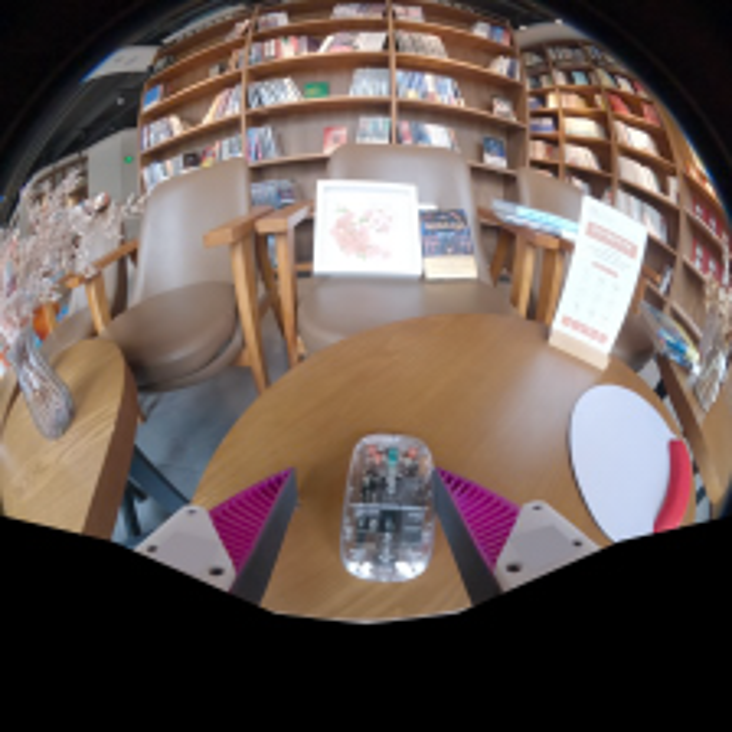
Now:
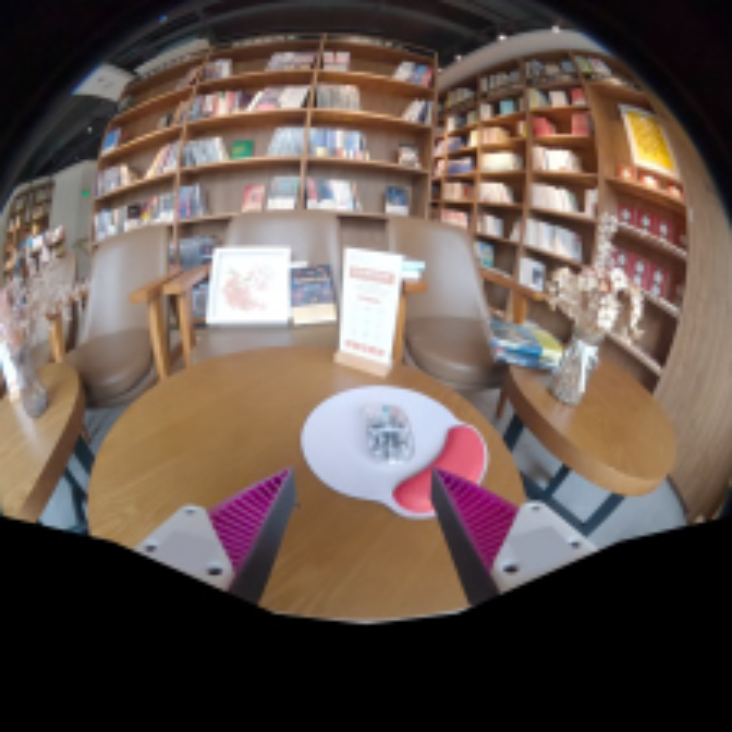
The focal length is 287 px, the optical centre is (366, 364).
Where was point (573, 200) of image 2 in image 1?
[657, 182]
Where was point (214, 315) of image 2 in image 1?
[322, 262]
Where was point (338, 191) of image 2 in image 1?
[435, 135]
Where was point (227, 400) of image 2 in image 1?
[439, 410]
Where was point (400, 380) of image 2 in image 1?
[618, 377]
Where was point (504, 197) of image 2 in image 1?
[592, 163]
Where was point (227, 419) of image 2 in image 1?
[458, 452]
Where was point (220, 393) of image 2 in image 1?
[421, 397]
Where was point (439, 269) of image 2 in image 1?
hidden
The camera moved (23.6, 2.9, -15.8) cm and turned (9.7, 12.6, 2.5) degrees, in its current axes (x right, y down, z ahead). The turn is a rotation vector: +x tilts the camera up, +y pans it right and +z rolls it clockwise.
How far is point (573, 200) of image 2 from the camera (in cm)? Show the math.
Same point in image 1: (657, 182)
Lens distortion: too large to triangulate
Estimated depth ≈ 154.6 cm
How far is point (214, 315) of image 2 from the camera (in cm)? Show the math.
Same point in image 1: (322, 262)
Lens distortion: too large to triangulate
Estimated depth ≈ 88.1 cm
